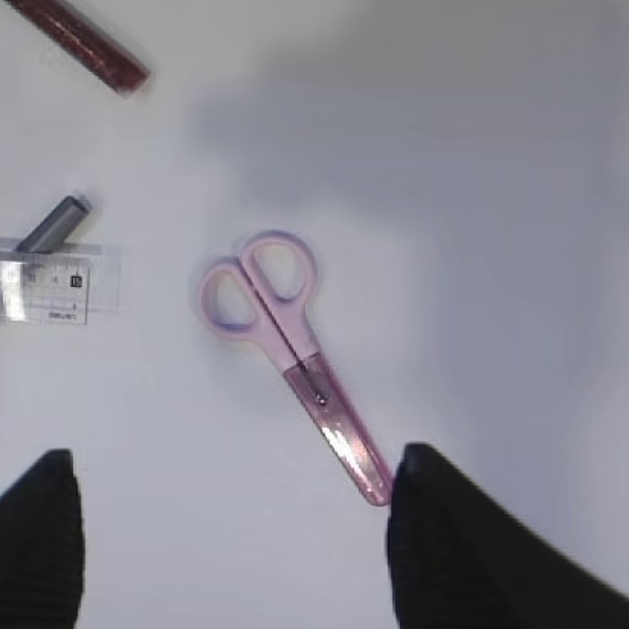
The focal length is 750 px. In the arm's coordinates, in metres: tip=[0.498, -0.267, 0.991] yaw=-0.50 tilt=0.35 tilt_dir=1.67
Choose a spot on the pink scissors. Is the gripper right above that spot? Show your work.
Pink scissors: pixel (289, 339)
Going straight down, the gripper lands at: (318, 306)
Offset right in the picture ≈ -0.011 m
Offset up in the picture ≈ -0.014 m
Picture right, in the arm's axes = (cos(yaw), sin(yaw)) = (cos(-0.50), sin(-0.50)) = (0.878, -0.479)
Picture up, in the arm's axes = (-sin(yaw), cos(yaw)) = (0.479, 0.878)
Move = offset right * picture right + offset up * picture up = -0.011 * (0.878, -0.479) + (-0.014) * (0.479, 0.878) = (-0.016, -0.007) m
New position = tip + move = (0.498, -0.267) + (-0.016, -0.007) = (0.482, -0.274) m
Length of the move = sqrt((-0.016)^2 + (-0.007)^2) = 0.017 m
Lined up (within 0.02 m)? 0.017 < 0.02, so yes
